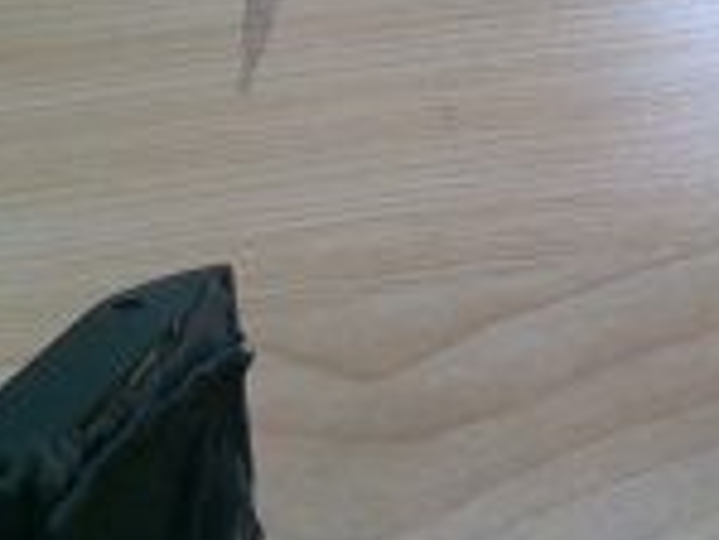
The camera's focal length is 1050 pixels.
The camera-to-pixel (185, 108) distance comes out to 18.5 cm.
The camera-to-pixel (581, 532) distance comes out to 11.7 cm.
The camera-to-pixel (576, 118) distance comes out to 16.6 cm.
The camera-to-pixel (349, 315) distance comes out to 14.6 cm.
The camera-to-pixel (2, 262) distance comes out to 16.6 cm.
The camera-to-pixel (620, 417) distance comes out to 12.6 cm.
